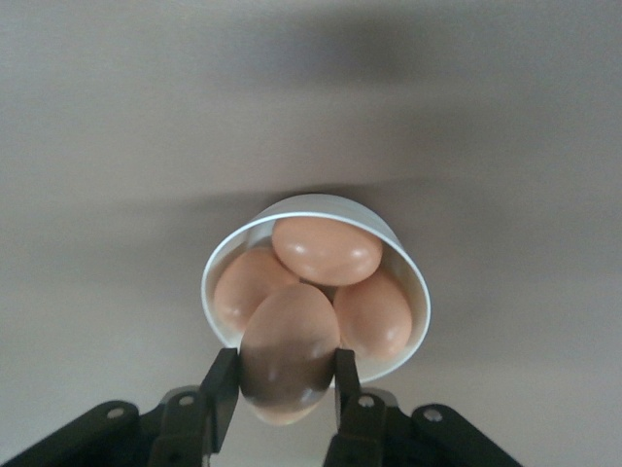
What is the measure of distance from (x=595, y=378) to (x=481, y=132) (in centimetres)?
20.3

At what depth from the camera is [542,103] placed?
174 millimetres

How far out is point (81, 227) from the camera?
247 millimetres

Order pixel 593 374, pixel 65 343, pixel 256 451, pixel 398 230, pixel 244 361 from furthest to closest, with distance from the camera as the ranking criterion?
pixel 256 451, pixel 65 343, pixel 593 374, pixel 398 230, pixel 244 361

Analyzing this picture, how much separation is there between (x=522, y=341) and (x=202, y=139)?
0.788 ft

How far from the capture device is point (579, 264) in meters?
0.215

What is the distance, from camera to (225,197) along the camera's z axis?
22.1 cm

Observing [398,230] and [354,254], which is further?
[398,230]

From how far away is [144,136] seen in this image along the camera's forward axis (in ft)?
0.681

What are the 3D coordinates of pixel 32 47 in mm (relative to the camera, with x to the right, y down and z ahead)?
(-143, -96, 190)

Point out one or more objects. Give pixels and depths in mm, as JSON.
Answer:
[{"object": "egg", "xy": [289, 347], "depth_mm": 142}]

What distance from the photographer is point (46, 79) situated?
0.198 metres

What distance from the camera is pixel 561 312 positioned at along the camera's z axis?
234mm

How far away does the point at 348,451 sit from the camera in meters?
0.088

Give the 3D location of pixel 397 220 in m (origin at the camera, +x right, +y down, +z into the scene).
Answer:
(0.048, -0.008, 0.215)

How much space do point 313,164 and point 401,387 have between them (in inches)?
7.48

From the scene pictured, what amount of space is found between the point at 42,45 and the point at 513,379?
35.6 centimetres

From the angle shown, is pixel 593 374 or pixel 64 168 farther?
pixel 593 374
